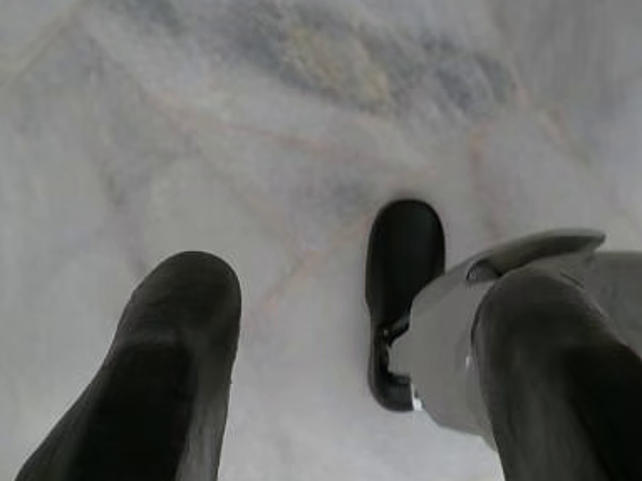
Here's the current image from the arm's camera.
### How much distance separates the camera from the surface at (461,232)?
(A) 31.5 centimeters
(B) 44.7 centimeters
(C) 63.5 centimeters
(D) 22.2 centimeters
(C)

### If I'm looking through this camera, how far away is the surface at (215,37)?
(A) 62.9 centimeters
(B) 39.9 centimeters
(A)

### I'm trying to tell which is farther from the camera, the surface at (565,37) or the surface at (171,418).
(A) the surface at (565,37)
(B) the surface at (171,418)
(A)

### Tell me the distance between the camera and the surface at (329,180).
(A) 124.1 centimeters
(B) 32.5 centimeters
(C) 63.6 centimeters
(C)

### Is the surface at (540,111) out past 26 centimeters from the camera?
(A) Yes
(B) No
(A)

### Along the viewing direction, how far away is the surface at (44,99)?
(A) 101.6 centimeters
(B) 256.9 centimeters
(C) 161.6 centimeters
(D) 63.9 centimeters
(D)

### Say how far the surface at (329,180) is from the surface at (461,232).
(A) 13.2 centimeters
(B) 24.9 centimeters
(A)

